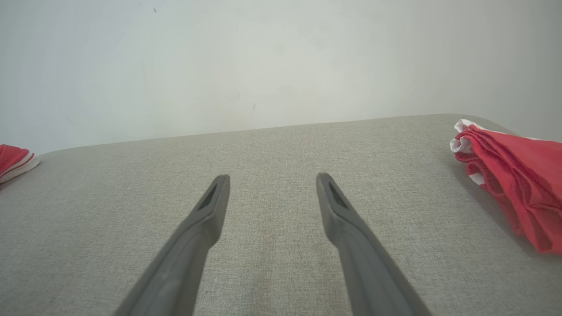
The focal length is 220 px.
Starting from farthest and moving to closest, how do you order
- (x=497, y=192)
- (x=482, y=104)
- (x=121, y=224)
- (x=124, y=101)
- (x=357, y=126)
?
(x=124, y=101), (x=482, y=104), (x=357, y=126), (x=121, y=224), (x=497, y=192)

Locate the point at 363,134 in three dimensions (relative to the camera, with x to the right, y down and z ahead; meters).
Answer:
(0.136, -0.039, 0.360)

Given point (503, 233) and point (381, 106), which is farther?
point (381, 106)

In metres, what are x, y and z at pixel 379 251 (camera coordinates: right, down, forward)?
(0.031, 0.030, 0.066)

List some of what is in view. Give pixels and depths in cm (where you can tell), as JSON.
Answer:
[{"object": "crumpled jersey", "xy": [10, 160]}, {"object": "folded garment", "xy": [520, 176], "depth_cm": 16.9}]

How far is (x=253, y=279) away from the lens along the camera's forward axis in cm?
16.6

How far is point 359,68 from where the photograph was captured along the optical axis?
53.1 centimetres

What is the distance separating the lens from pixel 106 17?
0.521 metres

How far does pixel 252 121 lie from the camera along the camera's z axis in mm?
610

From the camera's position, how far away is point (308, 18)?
1.624ft

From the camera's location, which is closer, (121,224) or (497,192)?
(497,192)

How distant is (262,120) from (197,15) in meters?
0.279

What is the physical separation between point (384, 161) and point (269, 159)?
0.154m

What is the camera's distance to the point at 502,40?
0.476 meters

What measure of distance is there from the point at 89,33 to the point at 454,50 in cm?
87.8

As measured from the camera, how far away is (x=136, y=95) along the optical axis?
0.600 metres

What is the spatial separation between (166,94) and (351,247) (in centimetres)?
65.1

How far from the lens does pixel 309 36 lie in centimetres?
51.0
